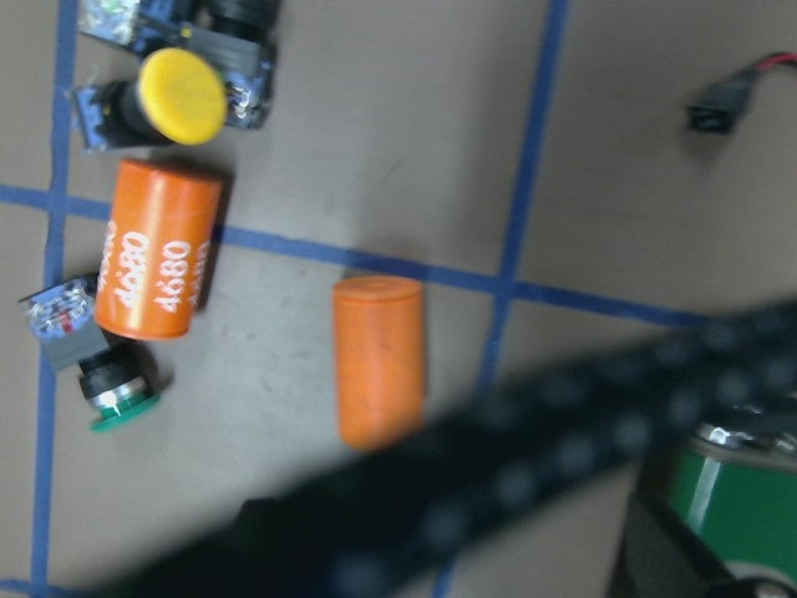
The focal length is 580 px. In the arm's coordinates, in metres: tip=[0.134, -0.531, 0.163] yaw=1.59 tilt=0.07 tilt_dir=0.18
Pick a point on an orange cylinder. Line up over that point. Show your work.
Orange cylinder: pixel (158, 233)
Spot straight below the gripper: (424, 361)
Offset right in the image ≈ -0.124 m
Offset up in the image ≈ 0.070 m
Image right, in the arm's axes = (cos(yaw), sin(yaw)) = (cos(1.59), sin(1.59)) = (-0.019, 1.000)
Image up, in the arm's axes = (-sin(yaw), cos(yaw)) = (-1.000, -0.019)
Move = offset right × image right + offset up × image up = -0.124 × (-0.019, 1.000) + 0.070 × (-1.000, -0.019) = (-0.068, -0.125) m
New position = tip + move = (0.134, -0.531) + (-0.068, -0.125) = (0.066, -0.656) m
Length of the move = √((-0.068)² + (-0.125)²) = 0.142 m
Lined up before moving (within 0.02 m)? 0.142 ≥ 0.02, so no
